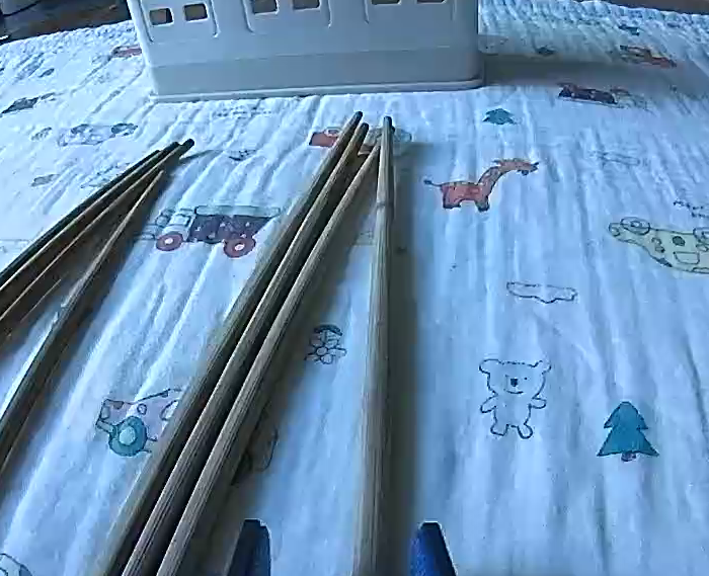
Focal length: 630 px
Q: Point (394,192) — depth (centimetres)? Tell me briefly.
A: Maybe 23.8 centimeters.
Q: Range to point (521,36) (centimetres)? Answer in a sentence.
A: The depth is 38.2 centimeters.
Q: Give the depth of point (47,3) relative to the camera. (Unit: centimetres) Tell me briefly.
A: About 78.1 centimeters from the camera.
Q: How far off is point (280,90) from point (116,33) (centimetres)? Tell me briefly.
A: Around 26.6 centimeters, point to point.
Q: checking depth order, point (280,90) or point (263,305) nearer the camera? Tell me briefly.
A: Point (263,305), I think.
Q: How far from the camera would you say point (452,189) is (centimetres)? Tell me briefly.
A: 24.0 centimeters from the camera.
